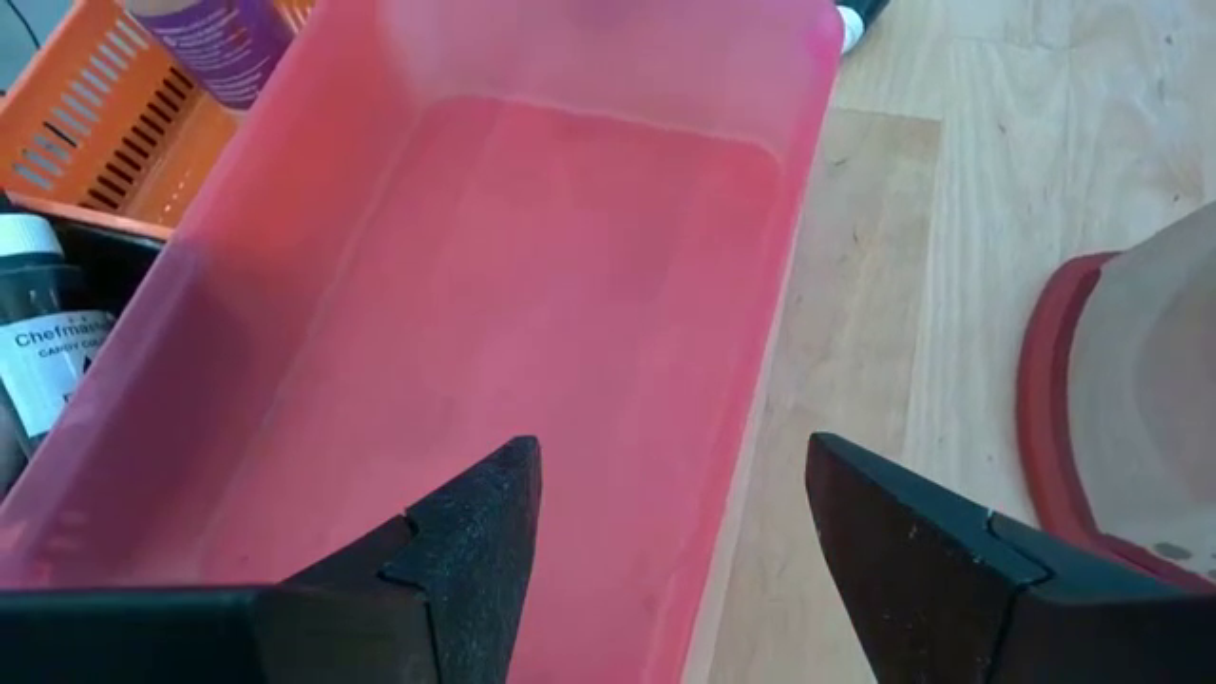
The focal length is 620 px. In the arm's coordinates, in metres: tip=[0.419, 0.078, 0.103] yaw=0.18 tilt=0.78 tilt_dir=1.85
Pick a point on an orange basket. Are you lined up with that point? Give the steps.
Orange basket: at (132, 114)
Where the gripper would land if lowered vertically: (676, 536)
Offset right in the picture ≈ -0.233 m
Offset up in the picture ≈ 0.181 m
Picture right, in the arm's axes = (cos(yaw), sin(yaw)) = (cos(0.18), sin(0.18)) = (0.984, 0.179)
Picture up, in the arm's axes = (-sin(yaw), cos(yaw)) = (-0.179, 0.984)
Move = offset right * picture right + offset up * picture up = -0.233 * (0.984, 0.179) + 0.181 * (-0.179, 0.984) = (-0.262, 0.136) m
New position = tip + move = (0.419, 0.078) + (-0.262, 0.136) = (0.157, 0.214) m
Length of the move = sqrt((-0.262)^2 + 0.136^2) = 0.295 m
Lined up (within 0.02 m)? 0.295 >= 0.02, so no
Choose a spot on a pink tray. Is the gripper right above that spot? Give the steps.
Pink tray: at (475, 325)
Where the gripper would land if lowered vertically: (676, 536)
Offset right in the picture ≈ -0.075 m
Offset up in the picture ≈ 0.081 m
Picture right, in the arm's axes = (cos(yaw), sin(yaw)) = (cos(0.18), sin(0.18)) = (0.984, 0.179)
Picture up, in the arm's axes = (-sin(yaw), cos(yaw)) = (-0.179, 0.984)
Move = offset right * picture right + offset up * picture up = -0.075 * (0.984, 0.179) + 0.081 * (-0.179, 0.984) = (-0.088, 0.066) m
New position = tip + move = (0.419, 0.078) + (-0.088, 0.066) = (0.331, 0.144) m
Length of the move = sqrt((-0.088)^2 + 0.066^2) = 0.110 m
Lined up (within 0.02 m)? 0.110 >= 0.02, so no
